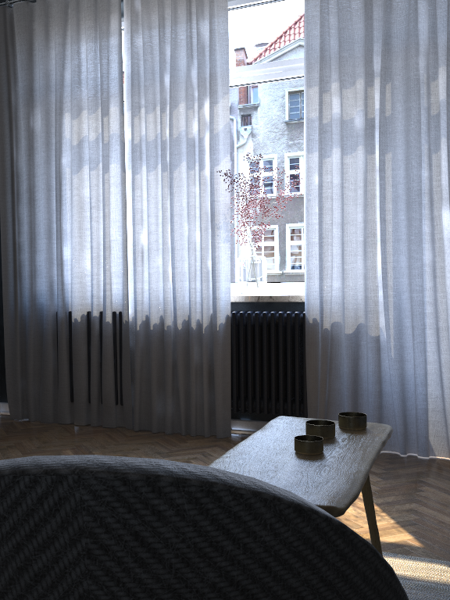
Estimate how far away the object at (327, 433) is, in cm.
168.1
